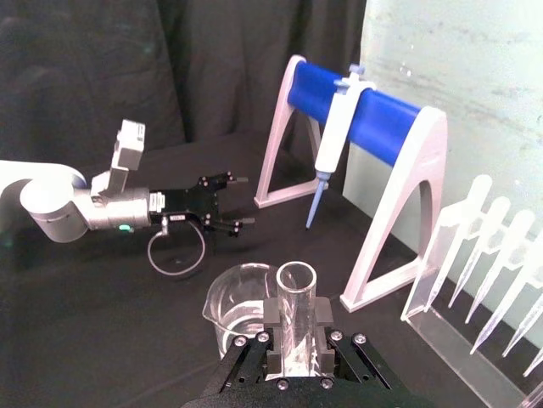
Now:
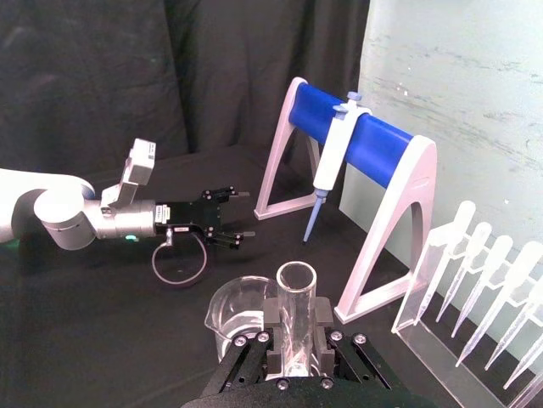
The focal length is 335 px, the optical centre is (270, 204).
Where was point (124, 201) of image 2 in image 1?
[114, 188]
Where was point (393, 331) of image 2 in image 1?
[402, 318]
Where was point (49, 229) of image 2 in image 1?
[38, 220]
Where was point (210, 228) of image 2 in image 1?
[207, 215]
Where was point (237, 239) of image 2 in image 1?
[236, 226]
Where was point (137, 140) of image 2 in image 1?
[124, 122]
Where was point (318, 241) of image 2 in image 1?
[321, 228]
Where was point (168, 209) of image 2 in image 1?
[163, 197]
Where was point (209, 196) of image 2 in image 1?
[205, 183]
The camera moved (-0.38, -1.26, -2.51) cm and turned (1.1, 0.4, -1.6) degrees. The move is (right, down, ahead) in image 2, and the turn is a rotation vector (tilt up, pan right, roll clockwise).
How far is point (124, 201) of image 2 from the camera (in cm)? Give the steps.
Same point in image 1: (114, 188)
Lens distortion: small
Corrected for the turn = (114, 188) rotated by (-1.1, -0.4, 1.6) degrees = (112, 190)
Parallax in x = 112 − 124 = -12 px
Pixels from centre = 112 − 270 = -158 px
Depth = (focal length × move right − pixels from centre × move ahead) / parallax = (335 × (-0.38) − (-158) × (-2.51)) / (-12) = (-127.3 − 396.58) / (-12) = -523.88 / (-12) = 43.7 cm
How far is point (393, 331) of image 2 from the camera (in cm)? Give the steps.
Same point in image 1: (402, 318)
Lens distortion: small
Corrected for the turn = (402, 318) rotated by (-1.1, -0.4, 1.6) degrees = (397, 329)
Parallax in x = 397 − 393 = 4 px, too small to triangulate
Depth ≈ 48.0 cm
